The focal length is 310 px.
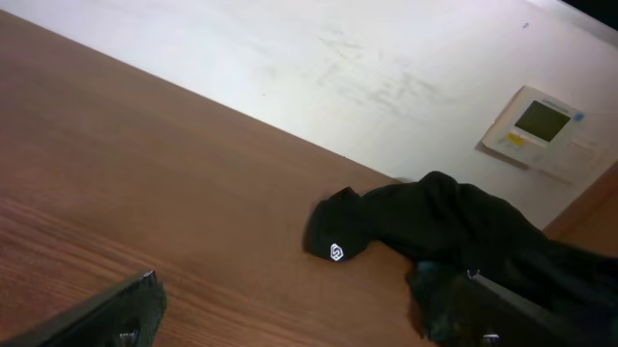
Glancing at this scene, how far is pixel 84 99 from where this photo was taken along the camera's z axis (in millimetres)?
433

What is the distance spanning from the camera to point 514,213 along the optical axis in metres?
0.447

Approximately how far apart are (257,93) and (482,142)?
440mm

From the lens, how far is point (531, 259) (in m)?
0.306

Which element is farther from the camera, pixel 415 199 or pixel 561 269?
pixel 415 199

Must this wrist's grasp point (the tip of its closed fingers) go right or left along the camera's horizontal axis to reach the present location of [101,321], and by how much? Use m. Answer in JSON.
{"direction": "left", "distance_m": 0.045}

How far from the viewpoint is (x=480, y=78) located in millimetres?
545

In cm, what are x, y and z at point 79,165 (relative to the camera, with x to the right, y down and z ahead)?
(-23.9, -0.8, 32.8)

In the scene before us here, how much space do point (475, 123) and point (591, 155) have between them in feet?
0.783

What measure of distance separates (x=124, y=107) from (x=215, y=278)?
1.038ft

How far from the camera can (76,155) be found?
339mm

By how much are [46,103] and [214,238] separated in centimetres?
28.9

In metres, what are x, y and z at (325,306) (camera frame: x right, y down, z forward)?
(0.019, 0.131, 0.307)

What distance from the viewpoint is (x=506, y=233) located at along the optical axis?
412 mm

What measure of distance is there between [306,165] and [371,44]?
234mm

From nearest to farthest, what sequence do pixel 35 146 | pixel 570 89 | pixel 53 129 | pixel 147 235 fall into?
pixel 147 235
pixel 35 146
pixel 53 129
pixel 570 89

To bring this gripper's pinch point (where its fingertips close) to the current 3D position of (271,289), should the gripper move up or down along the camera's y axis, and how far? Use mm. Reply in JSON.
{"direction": "down", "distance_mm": 77}

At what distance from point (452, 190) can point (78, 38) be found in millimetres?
704

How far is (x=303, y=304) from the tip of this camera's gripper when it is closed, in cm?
22.3

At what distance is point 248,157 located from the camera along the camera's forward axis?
48.1cm

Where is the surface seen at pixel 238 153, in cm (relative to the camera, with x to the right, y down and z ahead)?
(-10.3, -2.9, 48.1)

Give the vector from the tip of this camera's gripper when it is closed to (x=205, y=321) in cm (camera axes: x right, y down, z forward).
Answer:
(-8.0, 8.3, 15.2)

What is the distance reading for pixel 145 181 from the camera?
13.73 inches

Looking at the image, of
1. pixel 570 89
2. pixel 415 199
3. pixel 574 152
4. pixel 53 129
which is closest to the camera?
pixel 53 129

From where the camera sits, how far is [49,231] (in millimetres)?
255

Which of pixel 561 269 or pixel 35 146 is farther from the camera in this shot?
pixel 35 146
